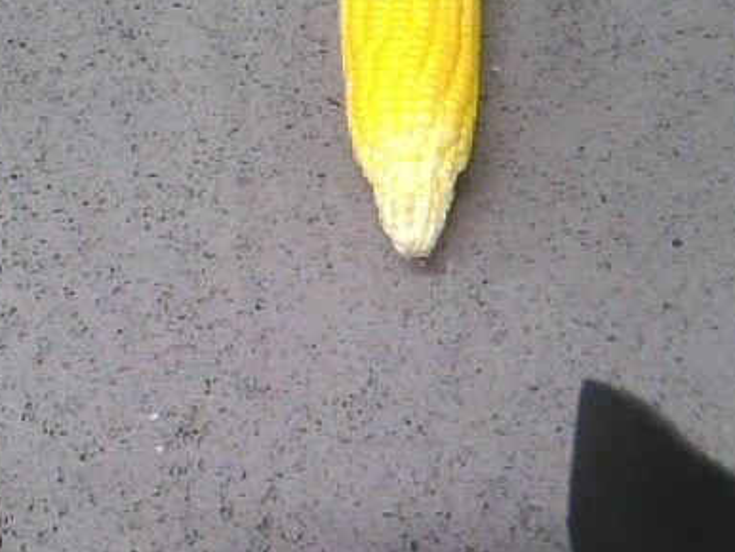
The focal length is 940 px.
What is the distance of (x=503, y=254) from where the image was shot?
0.32 meters

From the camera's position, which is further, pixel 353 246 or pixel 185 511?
pixel 353 246

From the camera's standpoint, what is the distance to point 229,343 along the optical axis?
293 mm

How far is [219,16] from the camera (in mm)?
363

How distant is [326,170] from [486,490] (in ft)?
0.40

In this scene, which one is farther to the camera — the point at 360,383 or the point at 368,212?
the point at 368,212

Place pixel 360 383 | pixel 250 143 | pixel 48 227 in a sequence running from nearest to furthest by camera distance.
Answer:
pixel 360 383
pixel 48 227
pixel 250 143

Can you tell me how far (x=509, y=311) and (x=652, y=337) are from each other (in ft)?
0.14

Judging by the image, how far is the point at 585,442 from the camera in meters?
0.12

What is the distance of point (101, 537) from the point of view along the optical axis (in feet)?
0.86

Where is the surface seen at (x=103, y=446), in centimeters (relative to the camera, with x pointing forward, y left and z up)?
(27.4, 7.8, -5.1)

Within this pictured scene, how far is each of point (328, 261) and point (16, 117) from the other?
13.0cm

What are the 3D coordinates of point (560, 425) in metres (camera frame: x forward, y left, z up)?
(0.287, -0.056, -0.044)

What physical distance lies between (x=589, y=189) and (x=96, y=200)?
17.0 cm

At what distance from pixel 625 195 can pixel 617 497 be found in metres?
0.24

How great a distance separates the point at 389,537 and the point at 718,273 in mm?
138

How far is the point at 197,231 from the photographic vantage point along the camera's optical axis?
1.026 ft

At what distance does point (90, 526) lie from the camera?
26.3 cm

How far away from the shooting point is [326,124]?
339 millimetres

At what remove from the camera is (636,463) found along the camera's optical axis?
0.335 feet

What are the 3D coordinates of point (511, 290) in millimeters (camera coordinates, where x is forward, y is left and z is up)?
(308, -46, -4)

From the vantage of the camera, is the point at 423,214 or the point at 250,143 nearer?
the point at 423,214

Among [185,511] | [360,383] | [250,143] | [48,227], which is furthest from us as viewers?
[250,143]
